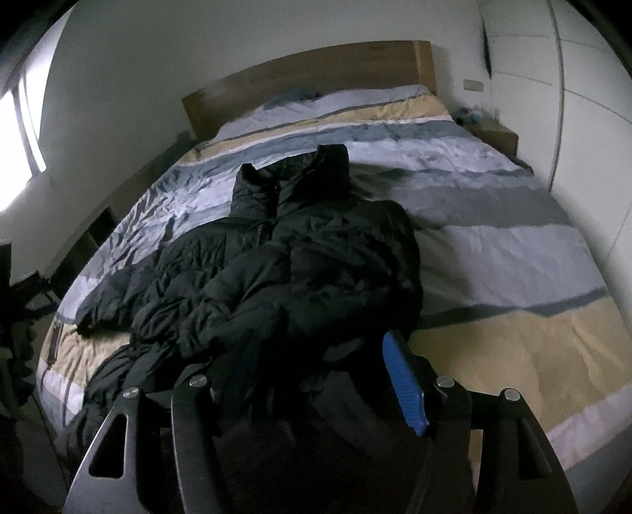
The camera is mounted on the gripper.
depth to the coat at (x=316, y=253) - 0.295 m
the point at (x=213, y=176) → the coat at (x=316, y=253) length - 0.896 m
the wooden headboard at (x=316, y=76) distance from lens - 1.253 m
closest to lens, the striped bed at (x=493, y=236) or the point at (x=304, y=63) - The striped bed at (x=493, y=236)
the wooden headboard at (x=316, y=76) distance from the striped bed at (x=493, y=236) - 1.553 m
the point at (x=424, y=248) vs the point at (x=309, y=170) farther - The point at (x=309, y=170)
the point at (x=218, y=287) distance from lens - 0.311 m
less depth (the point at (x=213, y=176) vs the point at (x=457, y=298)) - The point at (x=457, y=298)
